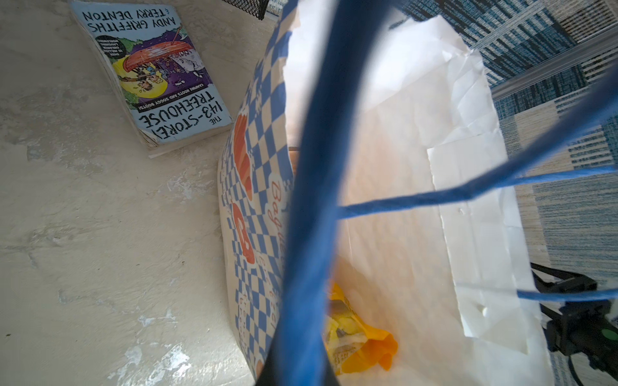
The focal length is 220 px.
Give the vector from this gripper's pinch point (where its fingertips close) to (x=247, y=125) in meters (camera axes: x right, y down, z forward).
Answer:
(-0.030, -0.087, 0.041)

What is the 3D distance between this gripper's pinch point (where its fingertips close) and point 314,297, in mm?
11

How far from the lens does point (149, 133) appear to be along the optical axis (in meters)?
0.273

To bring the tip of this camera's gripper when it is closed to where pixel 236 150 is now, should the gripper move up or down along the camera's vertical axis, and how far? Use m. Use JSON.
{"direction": "up", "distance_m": 0.076}

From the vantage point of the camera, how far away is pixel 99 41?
0.276m

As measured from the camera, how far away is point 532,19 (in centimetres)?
50.4

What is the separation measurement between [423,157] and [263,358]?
214 mm

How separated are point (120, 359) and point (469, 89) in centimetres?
44.1

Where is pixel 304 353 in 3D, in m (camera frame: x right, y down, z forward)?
(0.002, 0.051, 0.071)

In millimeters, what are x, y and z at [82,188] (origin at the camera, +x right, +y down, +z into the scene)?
(-265, 3, 268)

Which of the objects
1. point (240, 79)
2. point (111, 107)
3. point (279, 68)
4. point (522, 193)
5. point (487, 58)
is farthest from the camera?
point (522, 193)

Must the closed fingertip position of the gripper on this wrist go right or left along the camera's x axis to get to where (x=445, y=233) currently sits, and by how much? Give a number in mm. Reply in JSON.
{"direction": "right", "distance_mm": 148}

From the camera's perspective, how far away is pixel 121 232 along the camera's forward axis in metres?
0.276

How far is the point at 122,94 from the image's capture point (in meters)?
0.270

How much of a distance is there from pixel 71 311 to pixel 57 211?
0.109 metres

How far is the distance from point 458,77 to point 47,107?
17.77 inches

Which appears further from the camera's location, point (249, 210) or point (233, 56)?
point (233, 56)

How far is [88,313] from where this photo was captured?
24.9 cm

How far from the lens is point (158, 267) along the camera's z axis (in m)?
0.285

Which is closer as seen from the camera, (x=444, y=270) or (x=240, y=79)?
(x=444, y=270)

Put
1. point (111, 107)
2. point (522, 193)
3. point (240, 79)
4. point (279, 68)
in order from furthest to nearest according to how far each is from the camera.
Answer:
1. point (522, 193)
2. point (240, 79)
3. point (111, 107)
4. point (279, 68)

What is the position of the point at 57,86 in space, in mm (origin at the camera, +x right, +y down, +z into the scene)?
(-306, -121, 276)

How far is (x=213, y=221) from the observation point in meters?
0.325

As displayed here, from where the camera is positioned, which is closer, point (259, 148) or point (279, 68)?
point (279, 68)

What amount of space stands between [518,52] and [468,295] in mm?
735

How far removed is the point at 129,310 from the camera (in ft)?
0.869

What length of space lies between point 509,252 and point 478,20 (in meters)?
0.580
